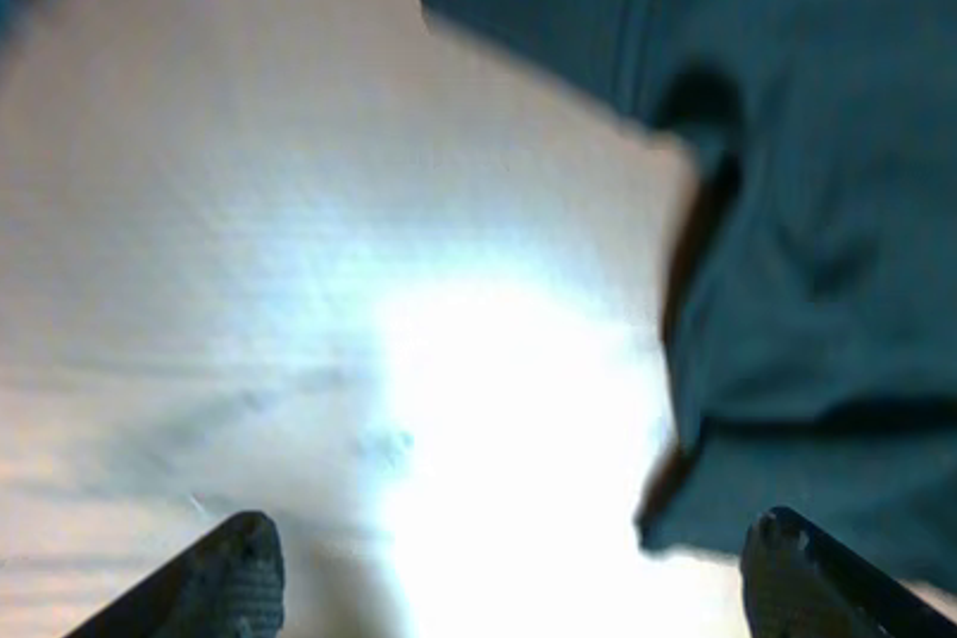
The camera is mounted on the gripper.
1. Horizontal and vertical move so the jaws point at the black fabric at pixel (941, 34)? Use a full sentence.
Move 14.0 cm to the right and 3.2 cm up to align with the black fabric at pixel (941, 34).
2. Tool tip moves 30 cm along its heading. Still short of the black fabric at pixel (941, 34) afterwards? True or false?
False.
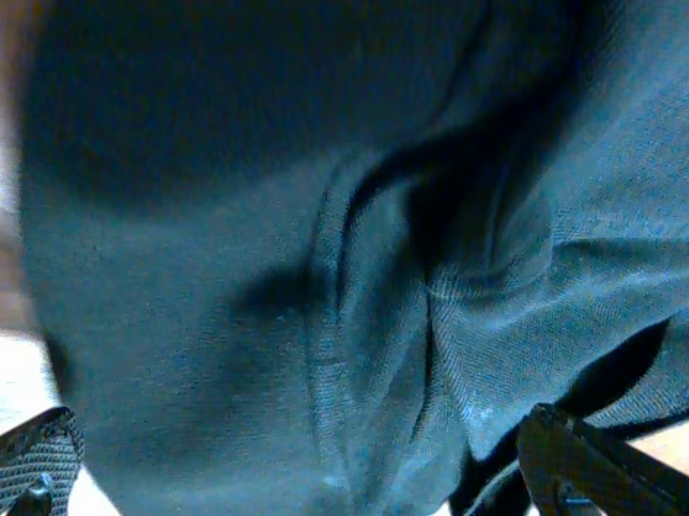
3. Horizontal and vertical move so the jaws point at the black cloth at pixel (393, 212)? Use a full sentence.
Move 2.3 cm to the right and 3.2 cm up to align with the black cloth at pixel (393, 212).
4. Tool tip moves 7.7 cm along its heading. Still short of the black cloth at pixel (393, 212) afterwards? True or false?
False.
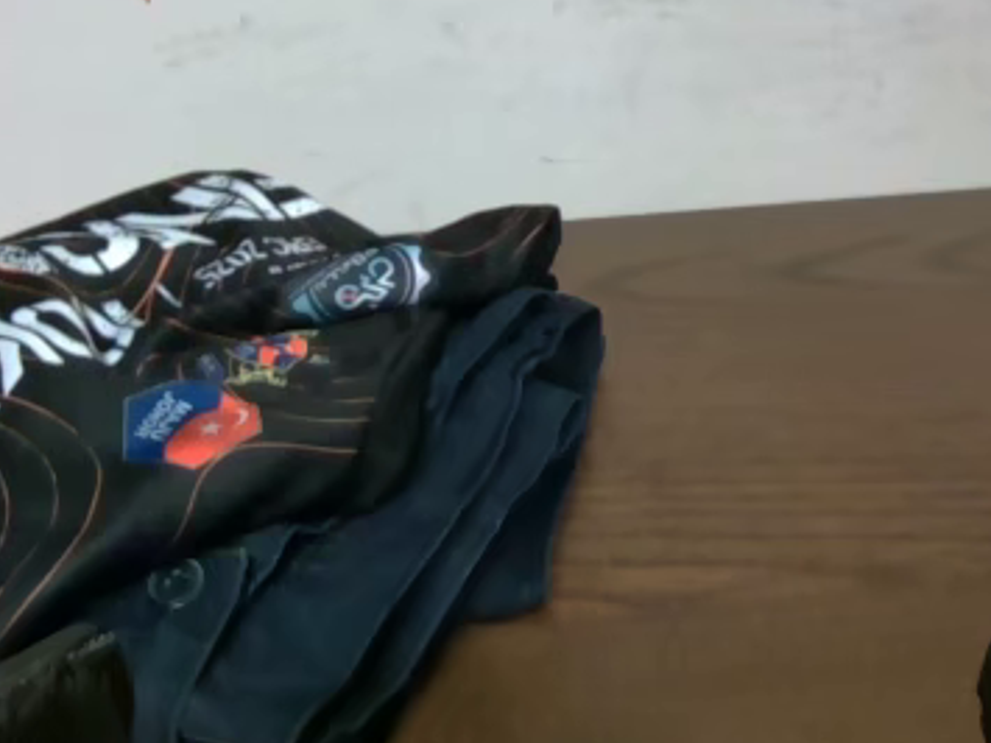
5. Tool tip moves 38 cm along its heading. Still short of the black fabric at pixel (135, 392) afterwards? True or false?
False.
